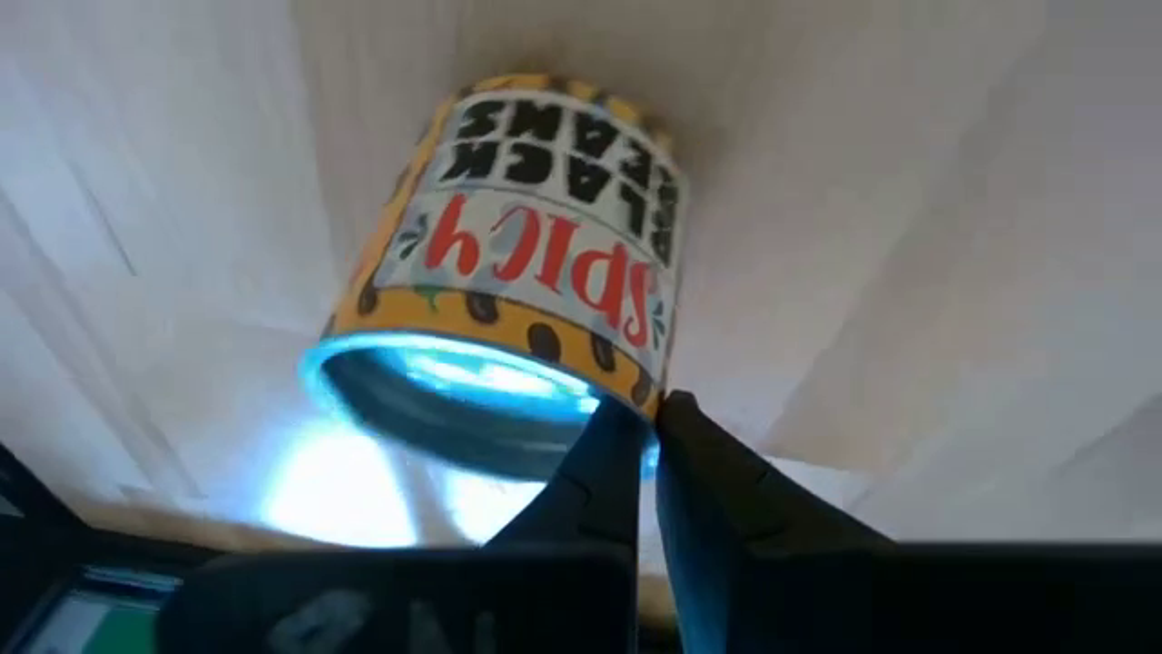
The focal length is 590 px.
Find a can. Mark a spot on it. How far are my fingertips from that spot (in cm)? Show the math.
Where the fingertips would meet: pixel (634, 423), depth ≈ 10.9 cm
Can: pixel (502, 320), depth ≈ 8.4 cm
Ahead = object depth − fingertip depth = 8.4 − 10.9 = -2.5 cm
Right of the fingertips ≈ -2.1 cm
Down from the fingertips ≈ -1.9 cm
Total distance = √(ahead² + right² + down²) = √((-2.5)² + (-2.1)² + (-1.9)²) = 3.8 cm
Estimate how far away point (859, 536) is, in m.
0.058
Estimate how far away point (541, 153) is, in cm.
9.8
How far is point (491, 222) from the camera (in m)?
0.091
